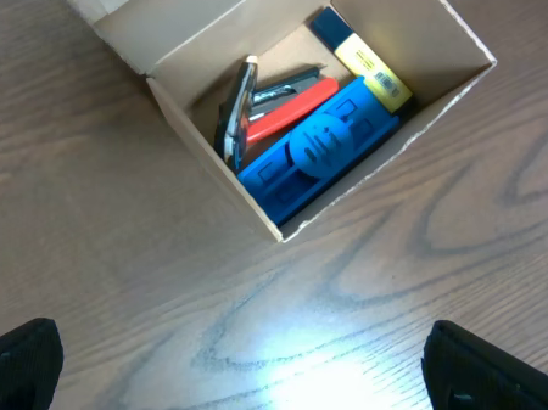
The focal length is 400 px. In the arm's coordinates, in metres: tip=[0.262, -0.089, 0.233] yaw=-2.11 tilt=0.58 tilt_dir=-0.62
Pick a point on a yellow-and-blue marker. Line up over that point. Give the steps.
Yellow-and-blue marker: at (364, 61)
Going straight down, the gripper lands at: (222, 276)
Gap right in the image ≈ 0.121 m
Gap up in the image ≈ 0.188 m
Image right, in the arm's axes = (cos(yaw), sin(yaw)) = (cos(-2.11), sin(-2.11)) = (-0.513, -0.858)
Image up, in the arm's axes = (-sin(yaw), cos(yaw)) = (0.858, -0.513)
Move = gap right · image right + gap up · image up = 0.121 · (-0.513, -0.858) + 0.188 · (0.858, -0.513) = (0.099, -0.200) m
New position = tip + move = (0.262, -0.089) + (0.099, -0.200) = (0.361, -0.289) m
Distance to move = √(0.099² + (-0.200)²) = 0.223 m
Lined up before moving (within 0.02 m)? 0.223 ≥ 0.02, so no
